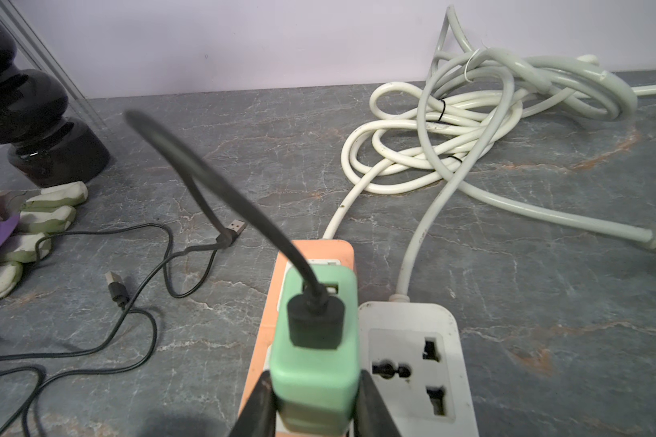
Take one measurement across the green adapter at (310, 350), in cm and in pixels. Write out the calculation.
Actual size ≈ 2.4 cm
Edges: (271, 350), (359, 350)
Size in the image = 359 - 271 = 88 px
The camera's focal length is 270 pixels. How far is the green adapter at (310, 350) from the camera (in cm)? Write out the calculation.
Depth = focal length × actual size / size in the image = 270 × 2.4 / 88 = 7.4 cm
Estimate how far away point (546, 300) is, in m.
0.156
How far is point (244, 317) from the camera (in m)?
0.187
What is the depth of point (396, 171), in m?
0.237
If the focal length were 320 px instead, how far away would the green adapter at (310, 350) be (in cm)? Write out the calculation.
Depth = focal length × actual size / size in the image = 320 × 2.4 / 88 = 8.7 cm
